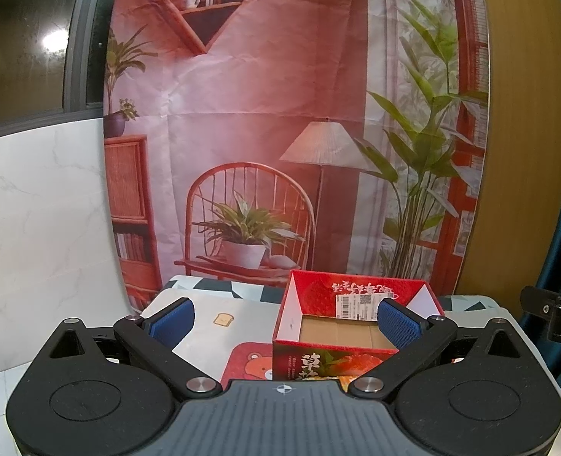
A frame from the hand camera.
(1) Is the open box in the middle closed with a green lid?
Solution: No, the box is open at the top and is red and white, with no green lid on it.
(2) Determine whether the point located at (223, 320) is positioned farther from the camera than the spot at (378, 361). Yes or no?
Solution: yes
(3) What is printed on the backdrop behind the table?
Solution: It shows a room scene with a chair, a lamp and leafy plants.
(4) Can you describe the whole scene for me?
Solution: Two black gripper fingers with blue pads reach in from the bottom of the view. Beyond them an open container sits on a light-coloured surface with a printed covering. A decorated backdrop stands behind it, with a white panel on the left and a tan strip on the right.
